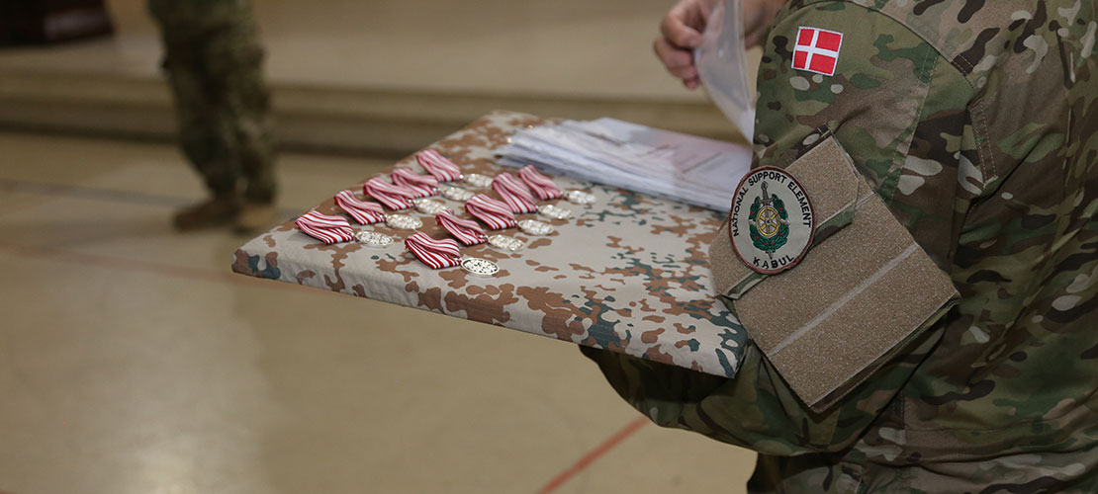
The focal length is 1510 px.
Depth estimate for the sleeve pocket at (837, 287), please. ~4.3 feet
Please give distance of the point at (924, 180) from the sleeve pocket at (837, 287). ~0.4 feet
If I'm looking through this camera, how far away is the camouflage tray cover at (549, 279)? ~4.6 feet
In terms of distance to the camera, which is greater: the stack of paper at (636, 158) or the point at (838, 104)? The stack of paper at (636, 158)
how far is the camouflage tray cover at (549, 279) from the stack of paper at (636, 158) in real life ~1.1 feet
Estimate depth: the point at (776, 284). ~4.4 feet
